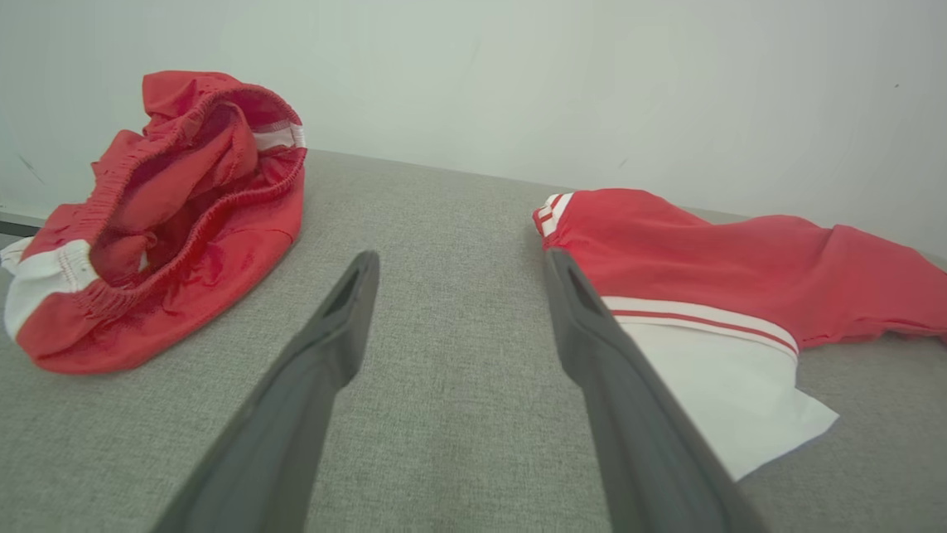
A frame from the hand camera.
- which farther the garment at pixel (141, 260) vs the grey cushion: the garment
- object length the garment at pixel (141, 260): 8.4 in
